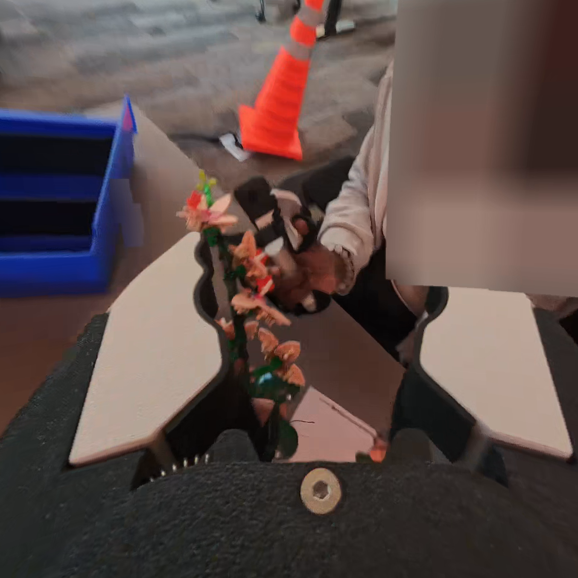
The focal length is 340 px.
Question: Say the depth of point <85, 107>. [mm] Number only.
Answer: 1609

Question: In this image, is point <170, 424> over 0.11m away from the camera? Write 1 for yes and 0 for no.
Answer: 0

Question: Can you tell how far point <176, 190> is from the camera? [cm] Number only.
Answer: 56.2

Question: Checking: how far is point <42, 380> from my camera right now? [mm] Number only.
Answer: 411

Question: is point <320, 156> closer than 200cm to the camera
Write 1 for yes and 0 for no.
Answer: 1

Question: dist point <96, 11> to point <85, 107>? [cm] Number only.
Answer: 93.4

